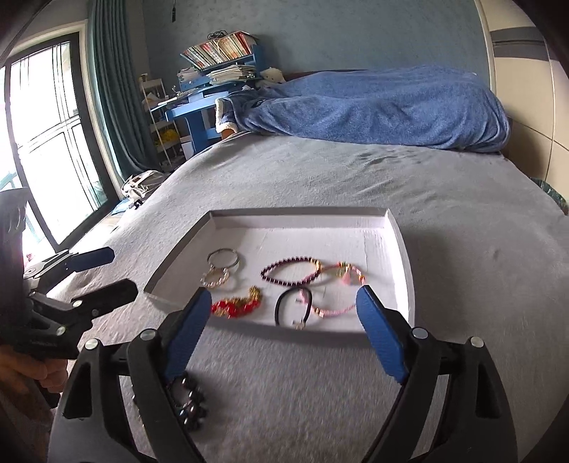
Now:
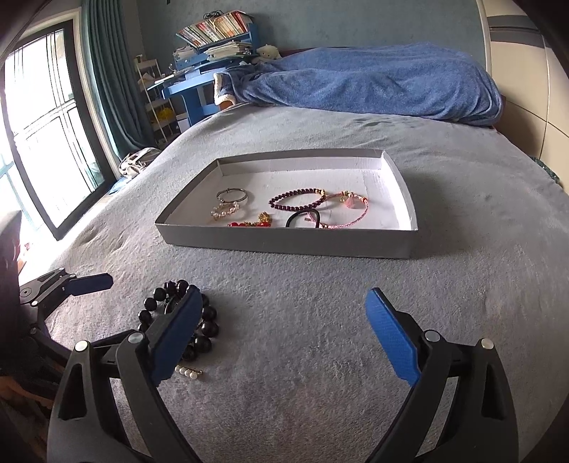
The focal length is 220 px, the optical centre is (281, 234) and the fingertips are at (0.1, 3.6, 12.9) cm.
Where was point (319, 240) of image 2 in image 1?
[307, 335]
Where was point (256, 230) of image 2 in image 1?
[241, 323]
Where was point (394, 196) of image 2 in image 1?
[395, 269]
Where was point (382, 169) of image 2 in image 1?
[385, 229]
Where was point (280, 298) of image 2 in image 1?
[265, 390]
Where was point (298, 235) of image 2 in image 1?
[284, 332]
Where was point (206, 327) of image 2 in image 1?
[194, 410]
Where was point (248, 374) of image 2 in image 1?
[233, 455]
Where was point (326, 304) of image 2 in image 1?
[310, 399]
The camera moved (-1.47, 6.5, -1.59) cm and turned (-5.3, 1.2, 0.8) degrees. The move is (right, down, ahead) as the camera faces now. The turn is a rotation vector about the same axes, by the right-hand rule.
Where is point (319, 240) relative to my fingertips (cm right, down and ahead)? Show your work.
Match in image 1: (307, 335)
Lens distortion: too large to triangulate
Depth by eye ≈ 19.6 cm
Right of the camera = (x − centre x) × depth ÷ focal length = (319 − 281) × 19.6 ÷ 220 = 3.4 cm
Down from the camera = (y − centre y) × depth ÷ focal length = (240 − 234) × 19.6 ÷ 220 = 0.5 cm
From the fingertips = (right, down, depth) − fingertips = (3.4, 0.5, 19.6) − (0.1, 3.6, 12.9) = (3.3, -3.1, 6.7) cm
If I closed now, would that point be between the fingertips? no
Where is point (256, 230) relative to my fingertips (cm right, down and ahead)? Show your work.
Match in image 1: (241, 323)
Lens distortion: too large to triangulate
Depth by eye ≈ 20.1 cm
Right of the camera = (x − centre x) × depth ÷ focal length = (256 − 281) × 20.1 ÷ 220 = -2.3 cm
Down from the camera = (y − centre y) × depth ÷ focal length = (230 − 234) × 20.1 ÷ 220 = -0.4 cm
From the fingertips = (right, down, depth) − fingertips = (-2.3, -0.4, 20.1) − (0.1, 3.6, 12.9) = (-2.4, -4.0, 7.2) cm
If I closed now, would that point be between the fingertips? no
